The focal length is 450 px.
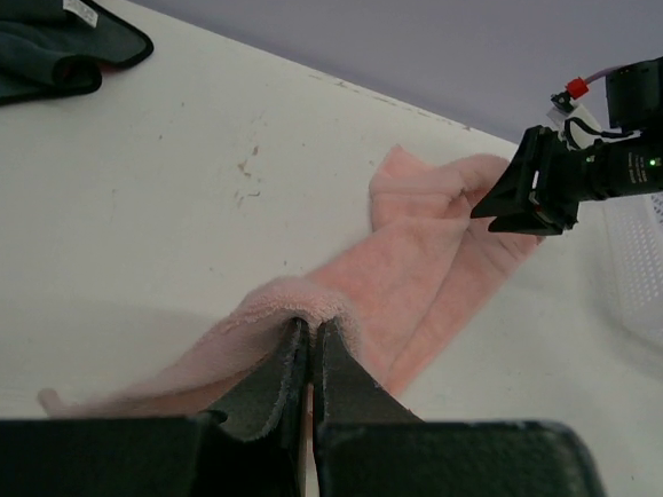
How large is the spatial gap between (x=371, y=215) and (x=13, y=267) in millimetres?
367

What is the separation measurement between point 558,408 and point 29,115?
2.153ft

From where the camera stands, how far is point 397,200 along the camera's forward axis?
55.3cm

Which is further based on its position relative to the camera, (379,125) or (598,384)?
(379,125)

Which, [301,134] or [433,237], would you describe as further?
[301,134]

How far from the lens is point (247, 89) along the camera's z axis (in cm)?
59.1

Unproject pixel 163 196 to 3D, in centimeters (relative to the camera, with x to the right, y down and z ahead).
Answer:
(-17.2, -5.3, 46.1)

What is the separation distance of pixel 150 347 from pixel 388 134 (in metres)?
0.442

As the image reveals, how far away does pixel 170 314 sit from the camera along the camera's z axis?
0.401 metres

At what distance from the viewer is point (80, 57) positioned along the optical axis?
1.507 feet

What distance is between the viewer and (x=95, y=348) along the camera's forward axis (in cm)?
36.4

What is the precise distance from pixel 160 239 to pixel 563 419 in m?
0.487

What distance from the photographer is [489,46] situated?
0.649 m

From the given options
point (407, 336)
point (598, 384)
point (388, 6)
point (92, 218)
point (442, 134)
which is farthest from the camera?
point (442, 134)

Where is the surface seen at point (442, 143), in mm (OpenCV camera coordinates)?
(175, -165, 697)

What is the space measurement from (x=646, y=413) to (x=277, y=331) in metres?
0.616

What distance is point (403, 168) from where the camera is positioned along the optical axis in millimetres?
624

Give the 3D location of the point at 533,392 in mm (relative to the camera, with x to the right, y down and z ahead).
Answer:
(235, 167, 510)

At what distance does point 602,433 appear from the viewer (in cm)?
51.8

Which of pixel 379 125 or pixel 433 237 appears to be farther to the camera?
pixel 379 125

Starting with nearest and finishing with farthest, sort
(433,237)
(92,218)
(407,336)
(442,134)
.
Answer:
(92,218) → (407,336) → (433,237) → (442,134)

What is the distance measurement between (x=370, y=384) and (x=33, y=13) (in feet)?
1.952

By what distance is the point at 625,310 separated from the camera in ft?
2.068
